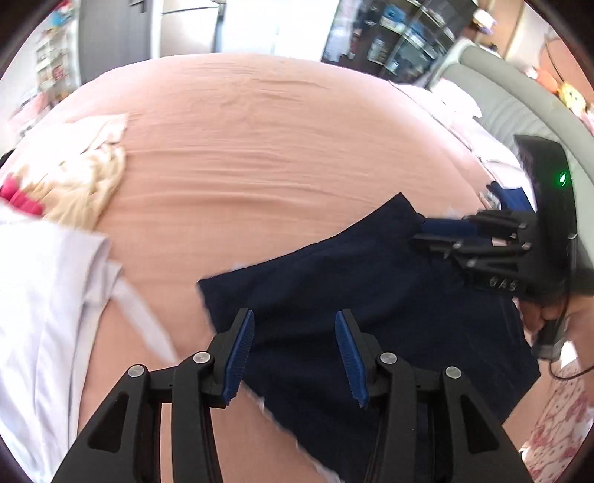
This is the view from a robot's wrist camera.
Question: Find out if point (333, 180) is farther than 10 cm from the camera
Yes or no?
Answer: Yes

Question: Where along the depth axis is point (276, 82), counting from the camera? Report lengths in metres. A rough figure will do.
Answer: I'd estimate 0.45 m.

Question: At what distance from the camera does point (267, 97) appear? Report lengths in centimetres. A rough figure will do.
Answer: About 38 cm.

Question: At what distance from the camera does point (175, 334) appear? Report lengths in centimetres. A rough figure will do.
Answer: About 14 cm from the camera.

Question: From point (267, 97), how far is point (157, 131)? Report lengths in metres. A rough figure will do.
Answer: Best guess: 0.23 m.

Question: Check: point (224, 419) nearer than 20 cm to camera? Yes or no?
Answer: Yes

